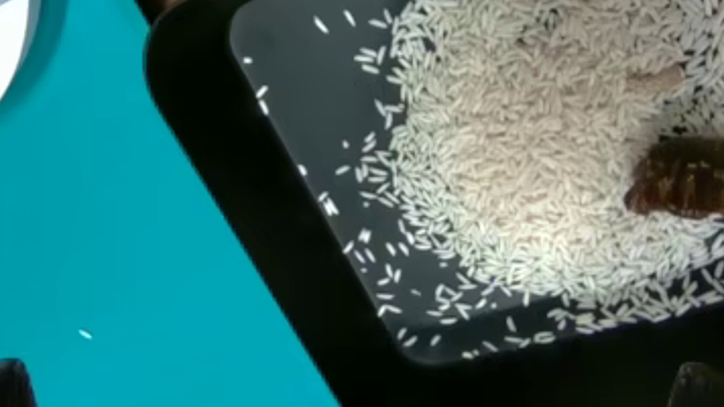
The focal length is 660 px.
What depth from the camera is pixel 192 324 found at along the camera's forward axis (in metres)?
0.308

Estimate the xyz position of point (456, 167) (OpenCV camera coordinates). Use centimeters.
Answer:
(3.3, -1.3, 23.4)

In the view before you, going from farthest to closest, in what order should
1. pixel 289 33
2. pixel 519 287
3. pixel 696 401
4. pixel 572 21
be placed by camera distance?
pixel 519 287
pixel 289 33
pixel 572 21
pixel 696 401

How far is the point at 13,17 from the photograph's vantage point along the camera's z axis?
24.0cm

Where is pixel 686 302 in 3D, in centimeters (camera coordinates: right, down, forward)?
(11.5, 3.5, 23.9)

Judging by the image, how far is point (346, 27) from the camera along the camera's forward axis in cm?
22.0

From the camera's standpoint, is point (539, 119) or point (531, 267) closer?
point (539, 119)

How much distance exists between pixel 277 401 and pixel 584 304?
0.151 metres

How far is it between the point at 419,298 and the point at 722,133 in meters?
0.124

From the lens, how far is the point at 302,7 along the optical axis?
0.221m

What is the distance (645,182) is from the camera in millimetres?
211

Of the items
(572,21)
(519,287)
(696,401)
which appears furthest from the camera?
(519,287)

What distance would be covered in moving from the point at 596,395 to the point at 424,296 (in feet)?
0.244

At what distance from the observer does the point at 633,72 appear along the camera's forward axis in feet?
0.664

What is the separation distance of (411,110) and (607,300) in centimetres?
10.1

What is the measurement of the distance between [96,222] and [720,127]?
0.814 feet

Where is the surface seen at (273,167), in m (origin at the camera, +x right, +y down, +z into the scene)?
(-0.034, -0.014, 0.249)

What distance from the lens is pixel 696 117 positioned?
20.5 centimetres

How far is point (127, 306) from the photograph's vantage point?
12.31 inches

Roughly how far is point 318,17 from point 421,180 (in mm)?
69

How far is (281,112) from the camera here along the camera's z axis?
0.243 meters

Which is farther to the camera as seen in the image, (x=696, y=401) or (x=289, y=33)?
(x=289, y=33)

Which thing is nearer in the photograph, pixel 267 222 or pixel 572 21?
pixel 572 21
